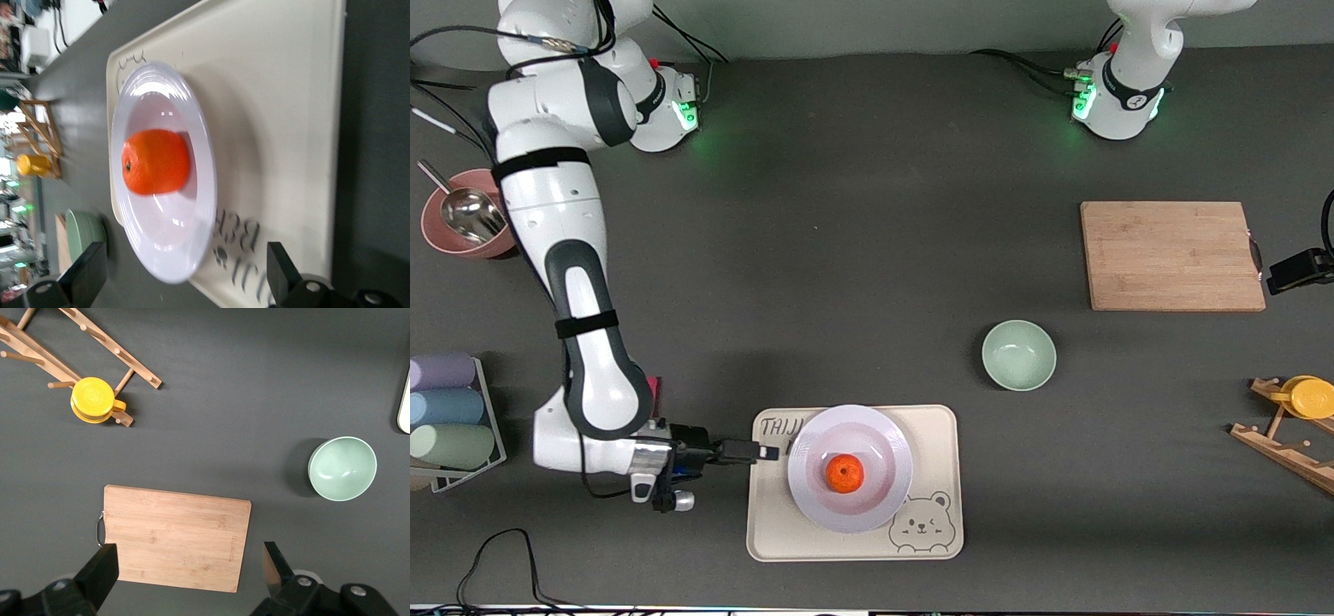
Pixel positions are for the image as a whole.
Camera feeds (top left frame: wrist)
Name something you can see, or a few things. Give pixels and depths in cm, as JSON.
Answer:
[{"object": "plate", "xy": [199, 154], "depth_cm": 20.7}, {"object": "tray", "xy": [282, 104], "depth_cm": 19.1}]

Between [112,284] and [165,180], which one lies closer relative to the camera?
[165,180]

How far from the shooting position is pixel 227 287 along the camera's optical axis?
0.817 feet

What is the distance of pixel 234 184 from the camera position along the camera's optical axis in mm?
233

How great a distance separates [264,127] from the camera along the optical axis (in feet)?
0.670

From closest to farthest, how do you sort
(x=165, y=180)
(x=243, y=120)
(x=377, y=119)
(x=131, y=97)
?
(x=377, y=119), (x=243, y=120), (x=165, y=180), (x=131, y=97)

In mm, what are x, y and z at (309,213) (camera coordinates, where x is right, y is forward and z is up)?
(68, 180, -39)

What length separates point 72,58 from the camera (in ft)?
2.085

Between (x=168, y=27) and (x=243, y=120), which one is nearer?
(x=243, y=120)

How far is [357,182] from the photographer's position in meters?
0.158

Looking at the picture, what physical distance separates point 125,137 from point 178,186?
4.71 inches

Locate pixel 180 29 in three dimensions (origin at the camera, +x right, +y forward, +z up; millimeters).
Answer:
(-26, 278, 127)

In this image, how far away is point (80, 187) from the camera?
671 millimetres

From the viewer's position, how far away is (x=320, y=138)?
0.562 ft

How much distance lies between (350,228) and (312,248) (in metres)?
0.029

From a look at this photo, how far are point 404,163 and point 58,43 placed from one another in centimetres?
100.3

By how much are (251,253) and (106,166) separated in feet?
1.188

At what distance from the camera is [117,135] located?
369mm
